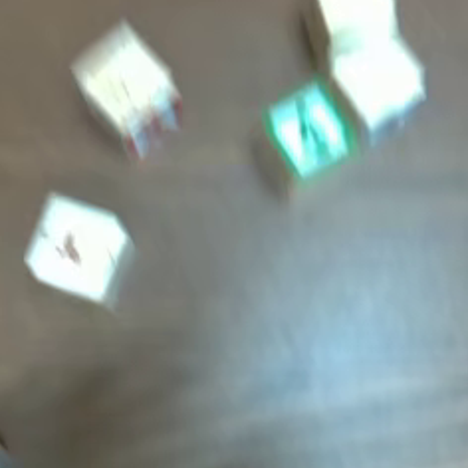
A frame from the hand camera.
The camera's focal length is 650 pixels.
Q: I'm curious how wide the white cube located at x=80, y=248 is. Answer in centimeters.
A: about 3.7 centimeters
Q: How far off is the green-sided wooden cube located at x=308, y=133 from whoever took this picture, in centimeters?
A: about 25.2 centimeters
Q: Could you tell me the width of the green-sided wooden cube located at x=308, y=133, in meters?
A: about 0.032 meters
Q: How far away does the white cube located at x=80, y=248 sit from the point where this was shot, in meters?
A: about 0.252 meters
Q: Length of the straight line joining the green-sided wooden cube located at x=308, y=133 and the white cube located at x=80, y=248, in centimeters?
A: about 10.0 centimeters
